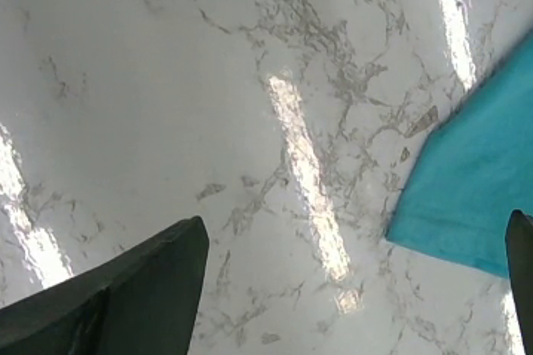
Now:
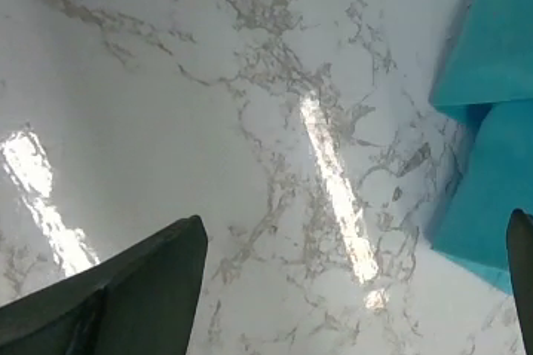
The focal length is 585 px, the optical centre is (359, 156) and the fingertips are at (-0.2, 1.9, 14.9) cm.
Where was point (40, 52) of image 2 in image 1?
out of view
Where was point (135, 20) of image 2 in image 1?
out of view
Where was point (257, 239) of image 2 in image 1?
[269, 191]
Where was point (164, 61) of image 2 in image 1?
[186, 5]
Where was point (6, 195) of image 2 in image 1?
[24, 129]
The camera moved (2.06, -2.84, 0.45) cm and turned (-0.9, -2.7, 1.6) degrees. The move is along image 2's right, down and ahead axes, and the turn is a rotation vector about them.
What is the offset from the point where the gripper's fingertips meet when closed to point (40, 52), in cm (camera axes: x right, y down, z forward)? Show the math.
Same point in image 1: out of view, so can't triangulate
Estimated depth ≈ 24.7 cm
Right of the camera = (x − centre x) × depth ÷ focal length = (40 − 359) × 24.7 ÷ 585 = -13.5 cm
Down from the camera = (y − centre y) × depth ÷ focal length = (52 − 156) × 24.7 ÷ 585 = -4.4 cm
From the fingertips = (right, down, depth) − fingertips = (-13.5, -4.4, 24.7) − (-0.2, 1.9, 14.9) = (-13.3, -6.3, 9.8) cm
Between the fingers? no
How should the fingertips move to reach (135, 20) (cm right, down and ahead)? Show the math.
Same point in image 1: out of view, so can't triangulate
Estimated depth ≈ 25.9 cm
Right of the camera = (x − centre x) × depth ÷ focal length = (135 − 359) × 25.9 ÷ 585 = -9.9 cm
Down from the camera = (y − centre y) × depth ÷ focal length = (20 − 156) × 25.9 ÷ 585 = -6.0 cm
From the fingertips = (right, down, depth) − fingertips = (-9.9, -6.0, 25.9) − (-0.2, 1.9, 14.9) = (-9.7, -7.9, 11.0) cm
Between the fingers? no
